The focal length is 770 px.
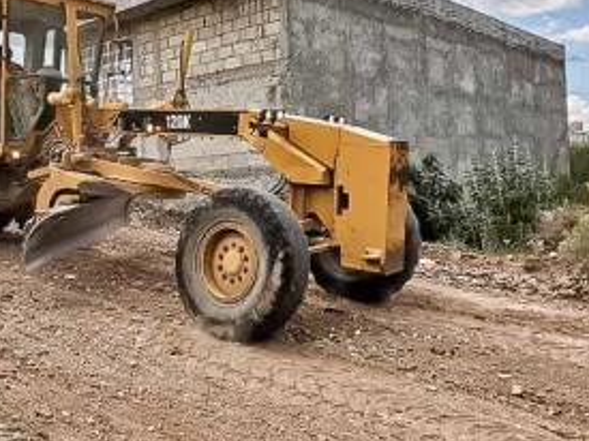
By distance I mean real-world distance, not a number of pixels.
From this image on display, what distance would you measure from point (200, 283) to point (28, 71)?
11.5 feet

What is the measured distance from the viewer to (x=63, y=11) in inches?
287

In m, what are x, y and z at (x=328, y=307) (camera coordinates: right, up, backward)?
(0.23, -0.64, -5.79)

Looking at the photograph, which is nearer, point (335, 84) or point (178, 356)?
point (178, 356)

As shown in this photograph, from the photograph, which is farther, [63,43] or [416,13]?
[416,13]

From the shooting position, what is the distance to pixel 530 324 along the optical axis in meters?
5.76

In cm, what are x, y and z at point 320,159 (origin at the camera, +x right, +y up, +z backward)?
(16, 44, -545)

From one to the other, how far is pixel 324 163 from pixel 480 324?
5.24ft

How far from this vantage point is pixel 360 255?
17.4ft

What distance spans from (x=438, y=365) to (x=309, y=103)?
252 inches

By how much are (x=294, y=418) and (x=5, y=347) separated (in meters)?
2.02

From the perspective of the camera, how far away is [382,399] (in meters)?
4.02

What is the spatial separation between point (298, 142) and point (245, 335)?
4.89 ft

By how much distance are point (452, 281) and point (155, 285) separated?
2858mm

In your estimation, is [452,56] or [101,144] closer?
[101,144]

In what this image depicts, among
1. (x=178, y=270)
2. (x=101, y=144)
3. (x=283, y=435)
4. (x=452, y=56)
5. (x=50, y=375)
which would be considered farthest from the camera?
(x=452, y=56)

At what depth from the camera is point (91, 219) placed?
666cm

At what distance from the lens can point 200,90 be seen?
11.4m

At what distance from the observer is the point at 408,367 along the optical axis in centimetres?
460

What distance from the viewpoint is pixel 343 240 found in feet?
17.7

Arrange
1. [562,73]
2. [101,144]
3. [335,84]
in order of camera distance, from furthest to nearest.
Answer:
[562,73] > [335,84] > [101,144]

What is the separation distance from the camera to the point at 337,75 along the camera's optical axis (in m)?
11.0

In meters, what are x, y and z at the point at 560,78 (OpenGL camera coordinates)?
(6.02, 3.31, -18.25)
